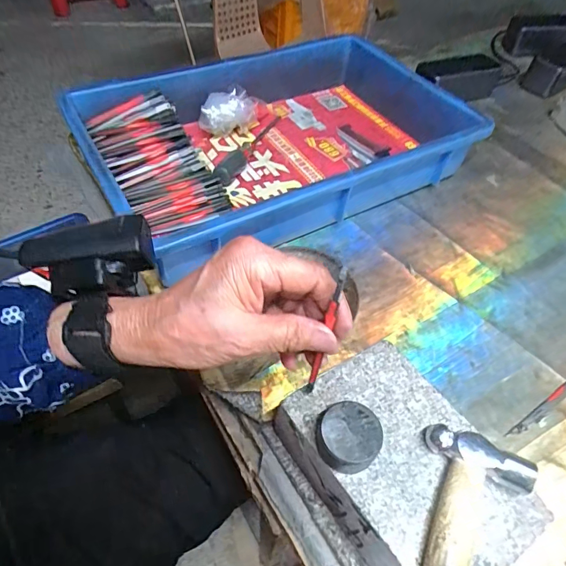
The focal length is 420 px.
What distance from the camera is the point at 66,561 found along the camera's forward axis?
0.304 m

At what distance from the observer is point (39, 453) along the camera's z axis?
35.0 cm

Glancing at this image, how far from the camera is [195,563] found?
72.0 centimetres

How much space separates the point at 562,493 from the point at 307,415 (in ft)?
0.673

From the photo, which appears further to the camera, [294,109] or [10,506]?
[294,109]

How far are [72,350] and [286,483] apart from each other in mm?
176

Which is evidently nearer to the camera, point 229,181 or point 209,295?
point 209,295

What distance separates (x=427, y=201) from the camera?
51.9 centimetres

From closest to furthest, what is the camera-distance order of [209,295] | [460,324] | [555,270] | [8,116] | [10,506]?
[209,295] < [10,506] < [460,324] < [555,270] < [8,116]

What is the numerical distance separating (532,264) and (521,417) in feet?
0.609

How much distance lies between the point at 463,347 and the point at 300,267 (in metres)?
0.232

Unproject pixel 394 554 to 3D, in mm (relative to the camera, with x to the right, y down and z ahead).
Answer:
(62, 150, 234)

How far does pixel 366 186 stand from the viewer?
44.4 cm

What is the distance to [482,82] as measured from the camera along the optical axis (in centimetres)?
65.2

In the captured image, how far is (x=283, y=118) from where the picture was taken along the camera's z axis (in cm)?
59.1

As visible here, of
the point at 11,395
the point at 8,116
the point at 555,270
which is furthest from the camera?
the point at 8,116

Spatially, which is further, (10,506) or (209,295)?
(10,506)

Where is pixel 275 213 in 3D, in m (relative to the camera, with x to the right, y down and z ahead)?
(-0.007, -0.065, 0.388)

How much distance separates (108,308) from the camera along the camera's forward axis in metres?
0.231

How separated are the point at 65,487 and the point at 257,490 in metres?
0.150

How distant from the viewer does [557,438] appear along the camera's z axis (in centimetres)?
33.9

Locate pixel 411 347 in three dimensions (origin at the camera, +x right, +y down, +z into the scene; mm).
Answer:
(117, 58, 383)

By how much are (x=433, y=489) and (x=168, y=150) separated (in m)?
0.421
